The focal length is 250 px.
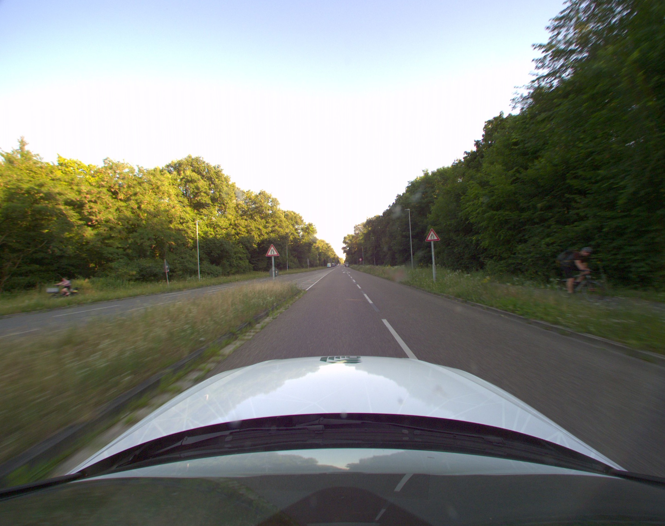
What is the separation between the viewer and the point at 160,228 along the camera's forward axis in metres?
28.0

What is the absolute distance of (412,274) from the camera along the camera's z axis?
1951 cm

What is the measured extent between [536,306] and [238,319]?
301 inches

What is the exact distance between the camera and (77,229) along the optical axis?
2420 cm

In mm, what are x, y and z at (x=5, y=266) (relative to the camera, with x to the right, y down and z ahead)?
(-32838, 493, 24621)

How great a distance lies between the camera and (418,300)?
32.9ft

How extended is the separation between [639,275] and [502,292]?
5136 mm

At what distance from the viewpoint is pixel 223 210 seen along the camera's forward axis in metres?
54.8

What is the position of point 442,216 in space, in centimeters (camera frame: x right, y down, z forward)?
(942, -394, 2232)

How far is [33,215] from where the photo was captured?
2980 centimetres

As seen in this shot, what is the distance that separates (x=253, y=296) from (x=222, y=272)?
3955cm

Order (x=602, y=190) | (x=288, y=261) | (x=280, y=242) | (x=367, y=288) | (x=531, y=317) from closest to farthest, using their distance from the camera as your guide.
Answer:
(x=531, y=317) < (x=602, y=190) < (x=367, y=288) < (x=280, y=242) < (x=288, y=261)

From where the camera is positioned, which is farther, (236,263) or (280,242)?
(280,242)

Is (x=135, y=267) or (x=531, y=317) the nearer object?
(x=531, y=317)

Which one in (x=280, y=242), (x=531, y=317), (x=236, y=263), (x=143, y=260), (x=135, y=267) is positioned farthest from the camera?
(x=280, y=242)

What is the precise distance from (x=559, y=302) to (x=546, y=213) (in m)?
7.69

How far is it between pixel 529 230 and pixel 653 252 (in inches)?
207

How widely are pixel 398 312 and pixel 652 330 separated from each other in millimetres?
4913

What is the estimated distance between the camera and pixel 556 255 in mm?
8780

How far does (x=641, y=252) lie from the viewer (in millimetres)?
8267

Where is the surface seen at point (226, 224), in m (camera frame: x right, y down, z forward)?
(-20.07, -6.63, 44.99)

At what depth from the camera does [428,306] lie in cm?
892

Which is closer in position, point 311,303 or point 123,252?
point 311,303
